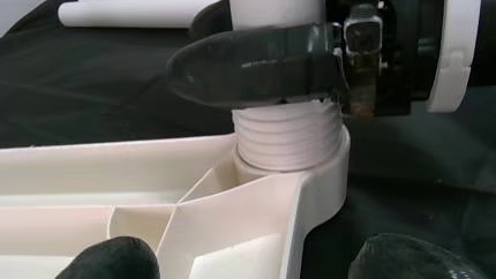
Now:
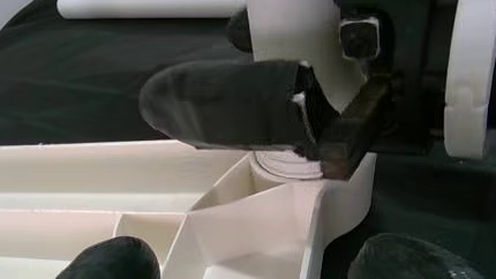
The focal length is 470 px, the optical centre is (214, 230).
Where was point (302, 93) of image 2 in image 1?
moved
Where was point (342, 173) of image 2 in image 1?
moved
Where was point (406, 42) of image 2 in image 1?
moved
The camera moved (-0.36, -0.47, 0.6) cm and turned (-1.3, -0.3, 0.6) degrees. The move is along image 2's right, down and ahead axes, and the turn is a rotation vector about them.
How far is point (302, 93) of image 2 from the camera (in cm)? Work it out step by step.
Same point in image 1: it moved, so can't triangulate
Depth ≈ 12.2 cm
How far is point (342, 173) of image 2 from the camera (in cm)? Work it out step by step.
Same point in image 1: it moved, so can't triangulate
Depth ≈ 12.5 cm
